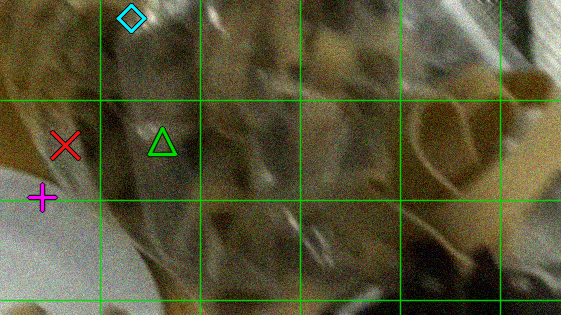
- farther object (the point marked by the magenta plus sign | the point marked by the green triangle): the point marked by the magenta plus sign
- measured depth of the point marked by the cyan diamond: 20.1 centimetres
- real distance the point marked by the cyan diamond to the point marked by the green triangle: 3.8 centimetres
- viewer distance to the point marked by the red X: 24.9 centimetres
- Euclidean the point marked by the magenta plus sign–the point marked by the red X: 10.4 centimetres
